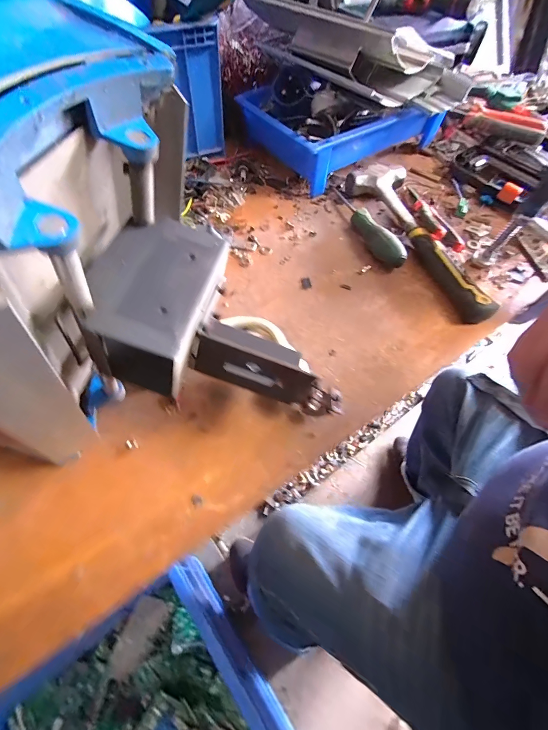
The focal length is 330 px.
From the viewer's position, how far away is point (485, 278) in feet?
1.48

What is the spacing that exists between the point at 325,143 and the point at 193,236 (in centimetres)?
32.7

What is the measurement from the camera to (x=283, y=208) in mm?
496

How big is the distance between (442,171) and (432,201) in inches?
3.37

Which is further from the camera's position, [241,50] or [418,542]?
[241,50]

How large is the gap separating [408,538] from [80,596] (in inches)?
14.27

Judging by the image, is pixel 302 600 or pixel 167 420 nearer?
pixel 167 420

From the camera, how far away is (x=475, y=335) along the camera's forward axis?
1.322 ft

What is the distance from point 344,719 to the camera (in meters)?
0.76

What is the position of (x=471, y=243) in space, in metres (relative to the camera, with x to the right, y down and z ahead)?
(0.283, -0.179, 0.476)

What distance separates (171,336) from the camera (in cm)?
20.0

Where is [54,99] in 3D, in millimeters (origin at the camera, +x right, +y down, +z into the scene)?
(-102, -124, 139)

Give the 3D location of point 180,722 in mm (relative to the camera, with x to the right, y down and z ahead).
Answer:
(-162, 602, 628)

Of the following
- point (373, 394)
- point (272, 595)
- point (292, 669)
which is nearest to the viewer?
point (373, 394)

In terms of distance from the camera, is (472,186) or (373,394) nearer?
(373,394)

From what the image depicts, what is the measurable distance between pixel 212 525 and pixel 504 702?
0.31 meters

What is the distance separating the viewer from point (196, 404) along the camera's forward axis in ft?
1.12

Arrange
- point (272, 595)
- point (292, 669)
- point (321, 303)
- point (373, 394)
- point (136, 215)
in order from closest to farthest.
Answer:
point (136, 215), point (373, 394), point (321, 303), point (272, 595), point (292, 669)

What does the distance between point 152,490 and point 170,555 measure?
0.172 feet

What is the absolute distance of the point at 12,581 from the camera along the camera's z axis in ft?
0.86

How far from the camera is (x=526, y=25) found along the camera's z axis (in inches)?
64.95

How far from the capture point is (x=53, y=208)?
0.14 metres

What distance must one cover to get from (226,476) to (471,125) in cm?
72.1
